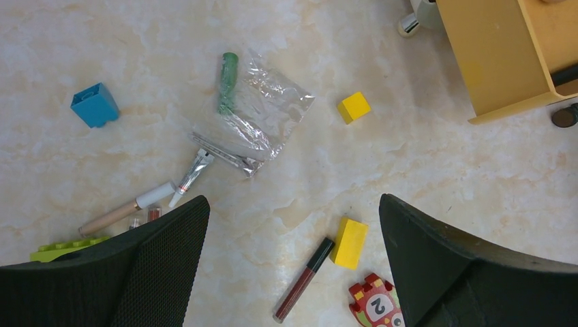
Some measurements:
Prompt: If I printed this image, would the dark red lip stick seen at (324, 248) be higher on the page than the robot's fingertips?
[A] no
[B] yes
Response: A

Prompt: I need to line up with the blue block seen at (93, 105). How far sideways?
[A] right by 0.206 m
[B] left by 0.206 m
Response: B

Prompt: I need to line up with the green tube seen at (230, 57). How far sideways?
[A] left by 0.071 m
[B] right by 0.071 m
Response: A

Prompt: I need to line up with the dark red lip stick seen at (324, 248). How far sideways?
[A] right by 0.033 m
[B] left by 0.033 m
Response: A

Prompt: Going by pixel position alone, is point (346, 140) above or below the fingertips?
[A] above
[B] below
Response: A

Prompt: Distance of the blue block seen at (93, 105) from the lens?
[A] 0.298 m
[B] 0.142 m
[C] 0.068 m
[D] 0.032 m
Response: A

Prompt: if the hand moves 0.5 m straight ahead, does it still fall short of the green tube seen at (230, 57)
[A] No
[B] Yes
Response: A

